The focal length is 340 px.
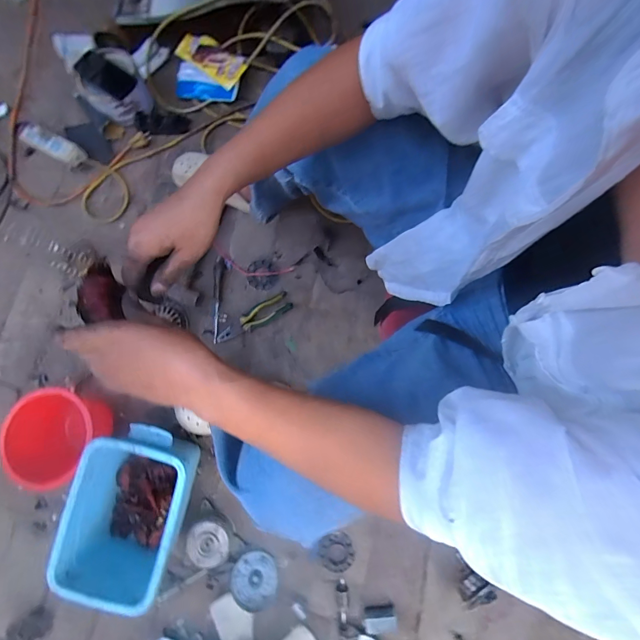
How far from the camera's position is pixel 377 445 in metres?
0.31

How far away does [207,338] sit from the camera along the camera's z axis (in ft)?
2.61

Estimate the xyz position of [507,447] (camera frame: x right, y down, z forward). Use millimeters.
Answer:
(123, 82, 236)

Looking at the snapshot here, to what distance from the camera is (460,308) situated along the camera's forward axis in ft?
1.62

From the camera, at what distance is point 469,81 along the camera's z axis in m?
0.26

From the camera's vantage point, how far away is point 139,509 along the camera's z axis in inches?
28.83

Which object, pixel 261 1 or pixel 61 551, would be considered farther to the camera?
pixel 261 1

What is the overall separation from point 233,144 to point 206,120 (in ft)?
2.29

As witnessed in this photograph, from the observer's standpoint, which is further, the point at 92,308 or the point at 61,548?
the point at 61,548

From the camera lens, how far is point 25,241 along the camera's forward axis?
723 millimetres

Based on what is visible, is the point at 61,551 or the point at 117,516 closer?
the point at 61,551

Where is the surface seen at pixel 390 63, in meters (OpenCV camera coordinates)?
(0.063, -0.229, 0.288)

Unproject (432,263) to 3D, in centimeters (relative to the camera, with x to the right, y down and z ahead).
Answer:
(16.1, -8.5, 49.3)

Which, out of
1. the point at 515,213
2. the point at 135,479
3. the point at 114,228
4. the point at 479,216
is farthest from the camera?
the point at 114,228

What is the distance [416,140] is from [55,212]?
2.858ft

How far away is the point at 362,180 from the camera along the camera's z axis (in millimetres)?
455

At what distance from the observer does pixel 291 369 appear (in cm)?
81.1

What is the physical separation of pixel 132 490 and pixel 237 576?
28.6 centimetres

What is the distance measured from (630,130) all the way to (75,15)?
146.5cm

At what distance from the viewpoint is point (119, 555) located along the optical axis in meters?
0.69

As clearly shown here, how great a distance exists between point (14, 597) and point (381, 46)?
115.0 cm

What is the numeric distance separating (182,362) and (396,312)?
0.43 metres

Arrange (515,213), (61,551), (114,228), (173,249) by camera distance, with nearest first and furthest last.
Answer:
1. (515,213)
2. (173,249)
3. (61,551)
4. (114,228)
